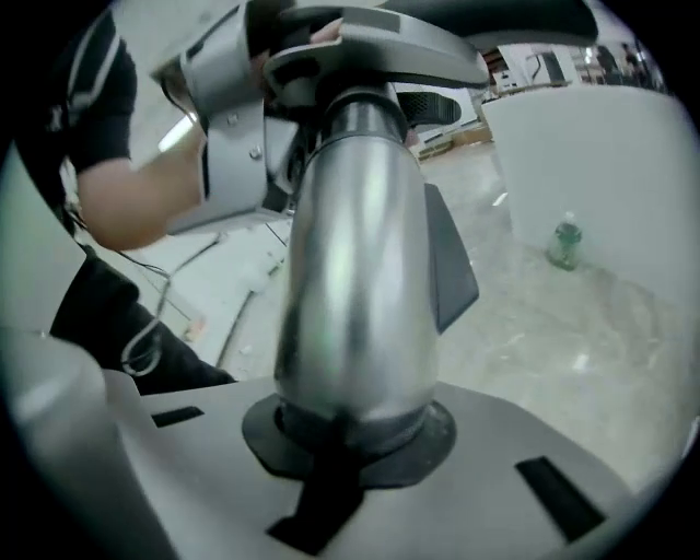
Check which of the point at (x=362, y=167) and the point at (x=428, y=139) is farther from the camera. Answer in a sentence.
Seen from the camera, of the point at (x=362, y=167) and the point at (x=428, y=139) the further one is the point at (x=428, y=139).

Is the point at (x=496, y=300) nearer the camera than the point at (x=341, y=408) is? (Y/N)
N.

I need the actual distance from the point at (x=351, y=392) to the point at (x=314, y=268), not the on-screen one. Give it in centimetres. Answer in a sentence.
The point at (x=351, y=392) and the point at (x=314, y=268) sit about 9.4 cm from each other.

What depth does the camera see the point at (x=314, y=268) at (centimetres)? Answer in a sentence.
From the viewpoint of this photo, the point at (x=314, y=268) is 10.5 cm away.

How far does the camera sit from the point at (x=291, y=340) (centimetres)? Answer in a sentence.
Measured from the camera, the point at (x=291, y=340) is 10.6 cm away.

